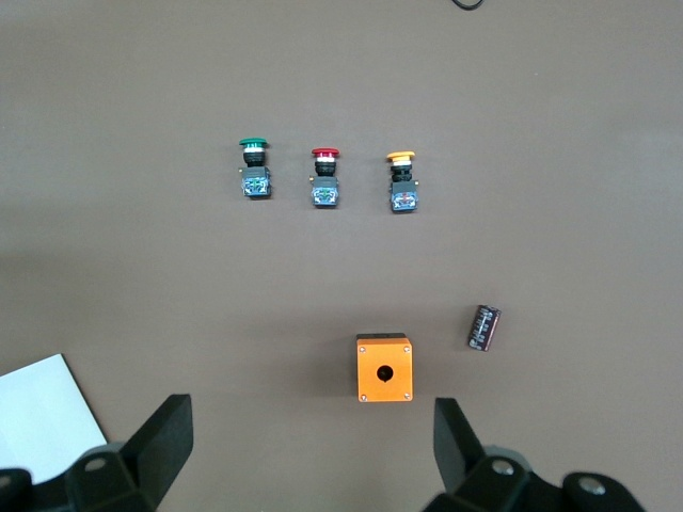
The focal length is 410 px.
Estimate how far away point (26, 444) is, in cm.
50.7
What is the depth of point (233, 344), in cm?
61.1
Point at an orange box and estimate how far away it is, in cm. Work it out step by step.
Position in the image: (385, 354)
Edges: (358, 368), (411, 367)
Span in the image = sqrt((411 - 358)^2 + (368 - 367)^2) = 53 px
Actual span ≈ 7.1 cm
Distance = focal length * actual span / span in the image = 410 * 7.1 / 53 = 54.9 cm
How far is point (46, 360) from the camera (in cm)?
57.9
